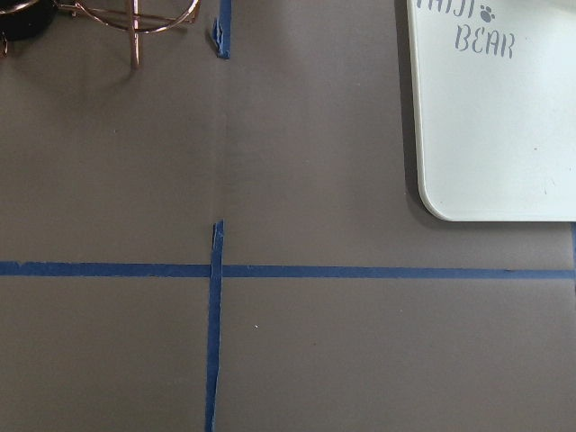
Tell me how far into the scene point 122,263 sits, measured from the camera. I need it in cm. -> I'd say 30.9 centimetres.
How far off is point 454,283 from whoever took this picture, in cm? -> It's 40.7 centimetres away.
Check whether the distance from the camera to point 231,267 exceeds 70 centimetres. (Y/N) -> N
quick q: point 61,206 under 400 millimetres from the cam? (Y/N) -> Y
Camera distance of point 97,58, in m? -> Close to 0.318 metres.
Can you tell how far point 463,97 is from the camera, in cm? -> The depth is 43.3 centimetres.
